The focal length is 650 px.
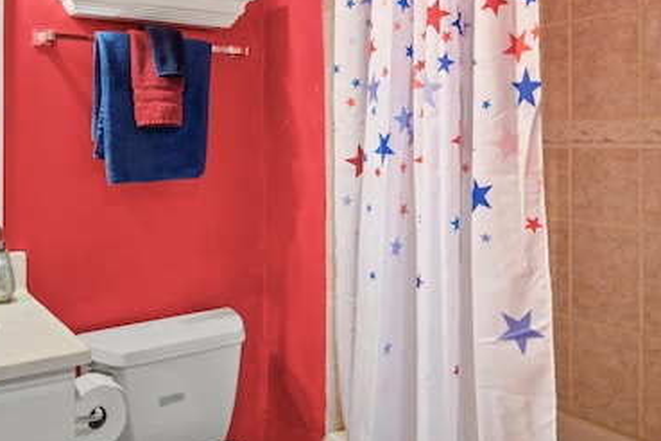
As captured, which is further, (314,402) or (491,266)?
(314,402)

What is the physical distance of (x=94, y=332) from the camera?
1.77 meters

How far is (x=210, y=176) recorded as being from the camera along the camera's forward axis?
6.72 feet

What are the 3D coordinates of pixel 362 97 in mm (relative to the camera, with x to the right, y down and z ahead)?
(78, -319, 1717)

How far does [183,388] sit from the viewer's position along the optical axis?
1.73 meters

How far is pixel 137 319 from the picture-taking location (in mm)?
1916

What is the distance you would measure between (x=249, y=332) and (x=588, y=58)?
1390 mm

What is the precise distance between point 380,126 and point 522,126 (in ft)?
1.25

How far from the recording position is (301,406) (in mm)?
2066

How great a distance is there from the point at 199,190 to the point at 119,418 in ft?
2.58

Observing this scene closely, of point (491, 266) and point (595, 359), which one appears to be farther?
point (595, 359)

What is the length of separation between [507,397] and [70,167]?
4.13 ft

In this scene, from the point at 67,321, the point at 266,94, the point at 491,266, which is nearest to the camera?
the point at 491,266

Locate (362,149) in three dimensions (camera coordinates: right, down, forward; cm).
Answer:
(8, -19, 173)

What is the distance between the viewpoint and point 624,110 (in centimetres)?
211

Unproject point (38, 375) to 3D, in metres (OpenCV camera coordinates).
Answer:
(-0.56, 0.30, 1.18)

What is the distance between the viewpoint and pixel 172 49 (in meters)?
1.77

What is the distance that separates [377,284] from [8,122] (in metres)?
1.06

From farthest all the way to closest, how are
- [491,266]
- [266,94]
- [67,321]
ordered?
[266,94]
[67,321]
[491,266]

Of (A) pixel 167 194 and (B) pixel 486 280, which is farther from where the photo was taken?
(A) pixel 167 194

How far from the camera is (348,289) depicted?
178 cm

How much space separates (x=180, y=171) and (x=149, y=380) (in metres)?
0.60

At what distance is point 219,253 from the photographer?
209cm
